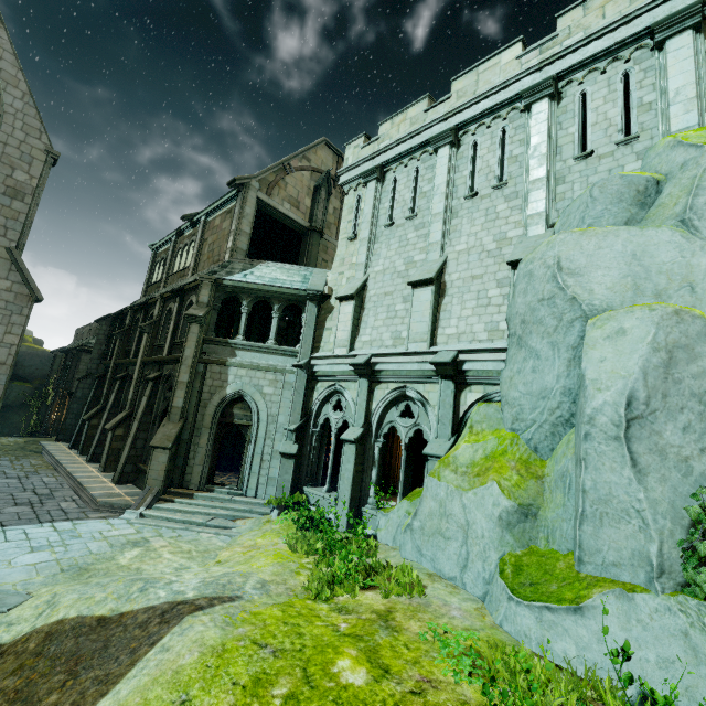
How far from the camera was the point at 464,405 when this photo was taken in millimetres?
9969

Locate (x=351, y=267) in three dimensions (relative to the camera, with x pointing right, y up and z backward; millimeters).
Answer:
(-70, 3637, -15016)

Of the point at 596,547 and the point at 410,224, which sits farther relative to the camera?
the point at 410,224

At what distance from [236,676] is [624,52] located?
51.9 ft

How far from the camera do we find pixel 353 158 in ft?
54.2

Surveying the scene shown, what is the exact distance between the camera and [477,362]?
32.0 ft

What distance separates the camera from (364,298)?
13844 millimetres

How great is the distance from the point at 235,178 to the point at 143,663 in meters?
17.8

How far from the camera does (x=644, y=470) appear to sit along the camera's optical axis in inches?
196

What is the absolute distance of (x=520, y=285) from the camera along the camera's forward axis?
28.2 ft

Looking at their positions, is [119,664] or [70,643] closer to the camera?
[119,664]

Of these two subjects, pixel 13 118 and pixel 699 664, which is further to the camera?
pixel 13 118

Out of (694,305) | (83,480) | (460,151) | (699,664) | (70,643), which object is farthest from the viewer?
(83,480)

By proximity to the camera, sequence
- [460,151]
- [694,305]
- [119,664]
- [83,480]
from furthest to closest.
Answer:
[83,480]
[460,151]
[694,305]
[119,664]

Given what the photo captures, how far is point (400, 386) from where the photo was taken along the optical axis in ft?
37.9

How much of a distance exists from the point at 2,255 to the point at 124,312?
29.3 ft

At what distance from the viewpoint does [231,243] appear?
56.1ft

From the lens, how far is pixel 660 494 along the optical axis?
16.0 ft

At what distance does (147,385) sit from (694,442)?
18014 millimetres

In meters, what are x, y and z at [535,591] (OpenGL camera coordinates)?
(2.87, -3.76, -5.56)

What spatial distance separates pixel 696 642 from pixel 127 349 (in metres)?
24.5

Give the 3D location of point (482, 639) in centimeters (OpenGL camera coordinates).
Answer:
(197, -434, -536)

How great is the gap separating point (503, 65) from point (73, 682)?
18.1 m
